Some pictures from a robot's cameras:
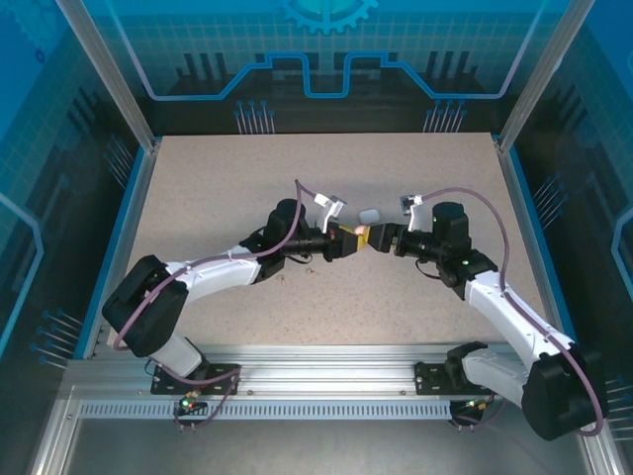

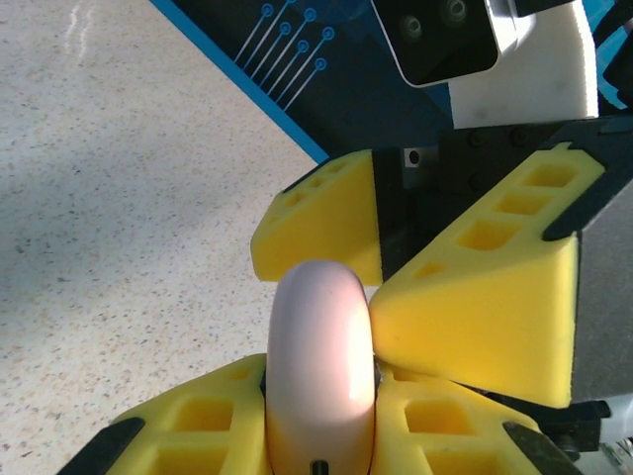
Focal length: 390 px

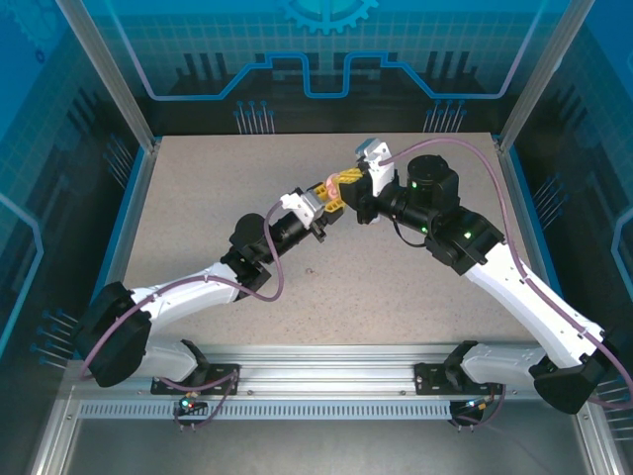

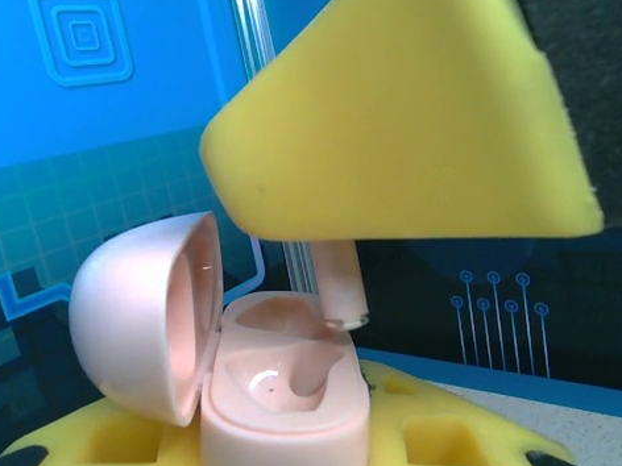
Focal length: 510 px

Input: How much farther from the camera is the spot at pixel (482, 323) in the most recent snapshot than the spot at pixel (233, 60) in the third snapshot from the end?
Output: 10.9 centimeters.
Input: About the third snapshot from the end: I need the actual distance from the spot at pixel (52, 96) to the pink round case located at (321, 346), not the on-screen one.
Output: Around 38.9 centimeters.
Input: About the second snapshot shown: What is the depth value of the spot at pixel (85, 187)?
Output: Around 30.8 centimeters.
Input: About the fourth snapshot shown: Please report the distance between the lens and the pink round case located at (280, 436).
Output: Around 5.4 centimeters.
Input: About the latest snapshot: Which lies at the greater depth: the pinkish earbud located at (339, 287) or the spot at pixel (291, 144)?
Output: The pinkish earbud located at (339, 287).
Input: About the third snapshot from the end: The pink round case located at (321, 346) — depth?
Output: Around 6.5 centimeters.
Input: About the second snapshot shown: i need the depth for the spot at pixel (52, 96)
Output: Around 33.9 centimeters.
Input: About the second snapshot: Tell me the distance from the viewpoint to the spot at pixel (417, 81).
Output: Around 13.7 centimeters.
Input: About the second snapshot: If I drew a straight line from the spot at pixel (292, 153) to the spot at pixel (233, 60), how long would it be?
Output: Around 20.5 centimeters.
